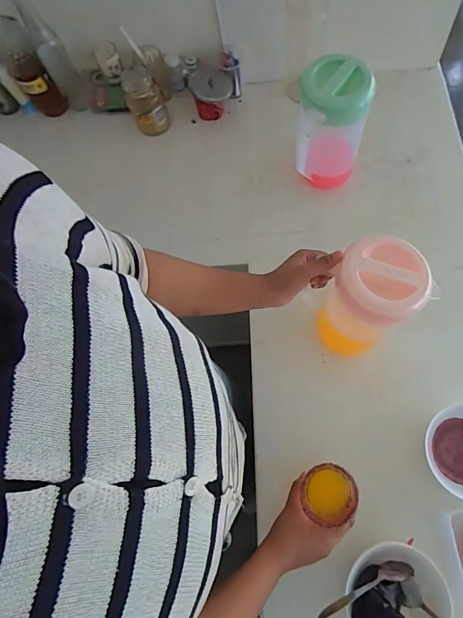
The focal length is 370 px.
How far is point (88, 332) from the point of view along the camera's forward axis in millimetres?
245

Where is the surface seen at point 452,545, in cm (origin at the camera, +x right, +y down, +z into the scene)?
(31.7, 33.8, 48.7)

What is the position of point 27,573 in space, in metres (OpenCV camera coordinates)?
(-0.095, 0.126, 0.188)

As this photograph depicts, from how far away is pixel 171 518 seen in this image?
0.246 meters

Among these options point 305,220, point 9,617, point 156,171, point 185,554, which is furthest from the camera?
point 156,171

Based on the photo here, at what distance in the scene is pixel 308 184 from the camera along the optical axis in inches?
31.00

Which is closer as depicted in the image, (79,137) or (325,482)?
(325,482)

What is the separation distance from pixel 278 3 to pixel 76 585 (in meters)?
0.939

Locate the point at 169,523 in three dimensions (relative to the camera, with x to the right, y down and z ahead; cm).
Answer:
(-3.8, 13.9, 24.5)

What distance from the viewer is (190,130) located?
3.013 ft

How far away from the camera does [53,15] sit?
0.814 m

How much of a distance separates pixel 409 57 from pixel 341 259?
0.661 metres

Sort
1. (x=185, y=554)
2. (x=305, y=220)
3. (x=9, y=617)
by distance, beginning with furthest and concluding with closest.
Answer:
(x=305, y=220) → (x=185, y=554) → (x=9, y=617)

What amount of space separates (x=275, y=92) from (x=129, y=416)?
35.87 inches

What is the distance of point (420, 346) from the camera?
65.9 cm

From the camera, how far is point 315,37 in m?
0.761

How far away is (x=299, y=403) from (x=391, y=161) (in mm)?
568

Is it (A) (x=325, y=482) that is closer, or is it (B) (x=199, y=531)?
(B) (x=199, y=531)

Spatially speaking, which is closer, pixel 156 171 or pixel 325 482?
pixel 325 482

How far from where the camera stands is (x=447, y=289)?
0.683 m

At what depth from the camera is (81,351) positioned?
0.781 feet

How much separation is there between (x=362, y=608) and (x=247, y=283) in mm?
497

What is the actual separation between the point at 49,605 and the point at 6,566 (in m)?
0.030
